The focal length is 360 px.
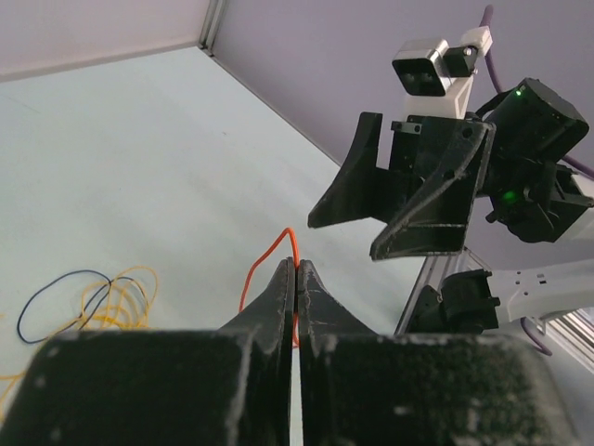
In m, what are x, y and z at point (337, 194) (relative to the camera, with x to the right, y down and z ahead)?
(0.034, -0.029, 0.333)

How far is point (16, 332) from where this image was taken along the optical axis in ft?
1.196

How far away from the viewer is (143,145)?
23.23 inches

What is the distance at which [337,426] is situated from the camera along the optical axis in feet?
0.101

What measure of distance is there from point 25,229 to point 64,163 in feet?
0.388

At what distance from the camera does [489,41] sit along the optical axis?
288mm

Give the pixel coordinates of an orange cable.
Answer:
[295,246]

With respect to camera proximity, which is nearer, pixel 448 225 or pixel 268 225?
pixel 448 225

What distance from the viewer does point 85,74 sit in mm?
625

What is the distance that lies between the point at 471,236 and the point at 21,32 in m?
0.917

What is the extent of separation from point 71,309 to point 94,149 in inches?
10.16

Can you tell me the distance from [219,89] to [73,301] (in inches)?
21.38

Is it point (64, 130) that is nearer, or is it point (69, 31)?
point (64, 130)

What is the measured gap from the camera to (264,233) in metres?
0.596

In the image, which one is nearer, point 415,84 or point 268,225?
point 415,84

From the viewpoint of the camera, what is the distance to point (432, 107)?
315 mm

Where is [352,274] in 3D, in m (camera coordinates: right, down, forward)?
(0.091, 0.085, 0.635)

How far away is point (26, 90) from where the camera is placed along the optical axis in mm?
548
